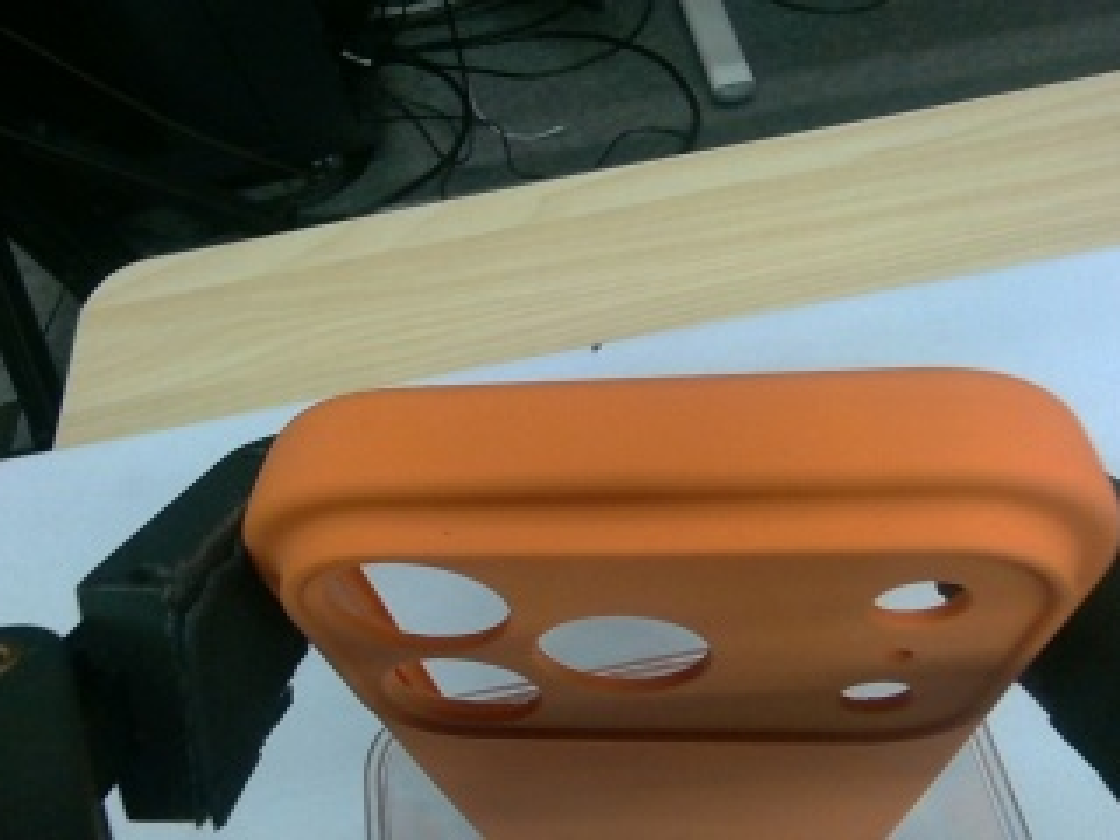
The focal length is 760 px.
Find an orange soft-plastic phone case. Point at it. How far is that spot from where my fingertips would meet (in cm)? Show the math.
Where the fingertips would meet: pixel (638, 470), depth ≈ 11.4 cm
Orange soft-plastic phone case: pixel (747, 512), depth ≈ 5.9 cm
Ahead = object depth − fingertip depth = 5.9 − 11.4 = -5.5 cm
Right of the fingertips ≈ 0.4 cm
Down from the fingertips ≈ 0.0 cm
Total distance = √(ahead² + right² + down²) = √((-5.5)² + 0.4² + 0.0²) = 5.5 cm
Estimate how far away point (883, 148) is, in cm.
30.3
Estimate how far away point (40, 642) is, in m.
0.065
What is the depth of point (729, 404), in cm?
6.2
